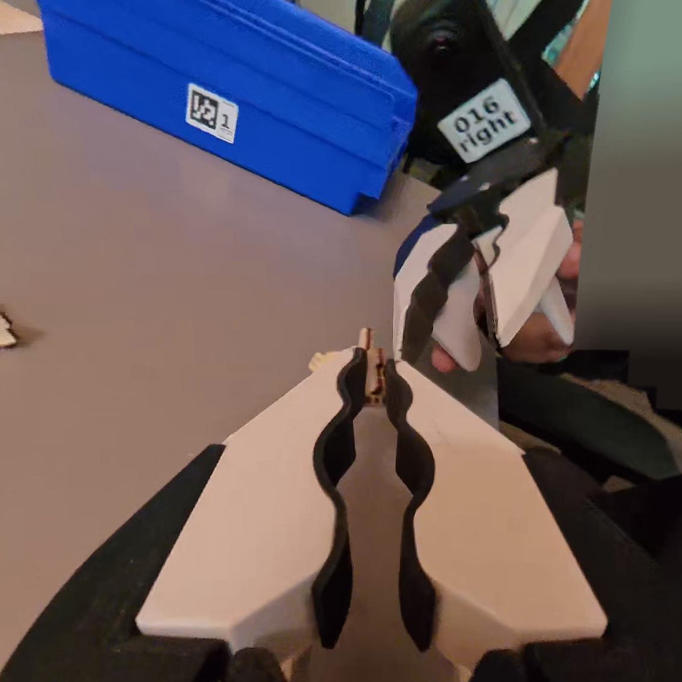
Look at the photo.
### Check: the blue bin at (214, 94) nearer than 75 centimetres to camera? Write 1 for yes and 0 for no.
1

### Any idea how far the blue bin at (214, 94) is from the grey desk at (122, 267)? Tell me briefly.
Around 20.4 centimetres, point to point.

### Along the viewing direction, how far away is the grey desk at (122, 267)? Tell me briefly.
28.5 centimetres.

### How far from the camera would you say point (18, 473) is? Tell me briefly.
About 17.4 centimetres.

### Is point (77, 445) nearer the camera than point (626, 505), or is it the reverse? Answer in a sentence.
Pretty sure it's point (77, 445).

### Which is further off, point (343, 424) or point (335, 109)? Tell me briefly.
Farther: point (335, 109)

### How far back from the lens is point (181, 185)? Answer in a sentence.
I'd say 38.8 centimetres.

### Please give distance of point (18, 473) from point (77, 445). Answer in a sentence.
The distance is about 2.1 centimetres.

